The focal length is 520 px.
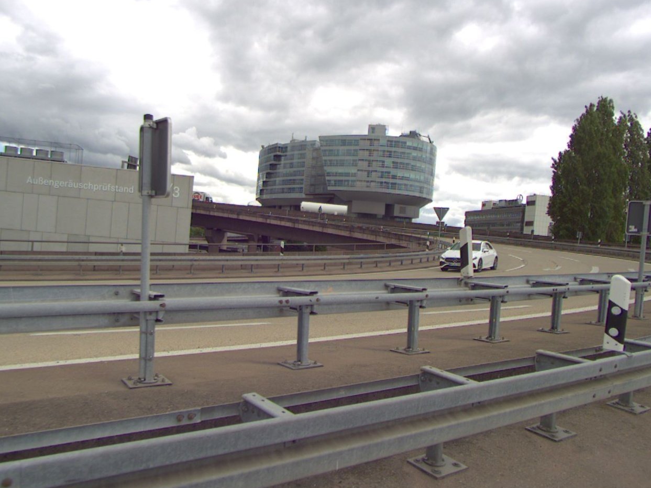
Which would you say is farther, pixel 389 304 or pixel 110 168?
pixel 110 168

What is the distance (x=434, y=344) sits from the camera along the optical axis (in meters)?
5.46

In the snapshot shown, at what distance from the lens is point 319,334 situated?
6216mm

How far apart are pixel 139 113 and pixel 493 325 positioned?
4.49 m

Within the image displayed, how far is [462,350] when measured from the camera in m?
5.19

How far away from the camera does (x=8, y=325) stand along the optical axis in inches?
127

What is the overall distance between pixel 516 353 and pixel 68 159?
64.8m

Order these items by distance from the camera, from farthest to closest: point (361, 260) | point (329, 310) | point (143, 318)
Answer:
point (361, 260), point (329, 310), point (143, 318)

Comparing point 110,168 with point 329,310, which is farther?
point 110,168

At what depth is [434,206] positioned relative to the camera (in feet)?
135

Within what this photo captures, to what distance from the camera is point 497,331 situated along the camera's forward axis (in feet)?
21.3

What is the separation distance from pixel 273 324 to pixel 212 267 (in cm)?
1366

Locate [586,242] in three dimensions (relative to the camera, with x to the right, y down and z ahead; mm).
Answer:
(22687, -140, 48508)

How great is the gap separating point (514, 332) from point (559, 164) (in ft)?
184

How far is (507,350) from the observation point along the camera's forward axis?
17.4ft

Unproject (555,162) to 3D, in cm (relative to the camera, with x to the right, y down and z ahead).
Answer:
(2469, -850, 5968)

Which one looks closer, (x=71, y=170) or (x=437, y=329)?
(x=437, y=329)

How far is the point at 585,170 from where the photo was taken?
188 ft

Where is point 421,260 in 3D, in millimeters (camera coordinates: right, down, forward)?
(5184, 876, 29418)

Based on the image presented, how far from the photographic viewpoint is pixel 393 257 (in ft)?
97.5

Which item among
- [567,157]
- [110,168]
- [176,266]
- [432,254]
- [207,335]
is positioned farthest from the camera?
[110,168]

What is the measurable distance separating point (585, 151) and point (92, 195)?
5571 cm

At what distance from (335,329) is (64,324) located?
3.79m
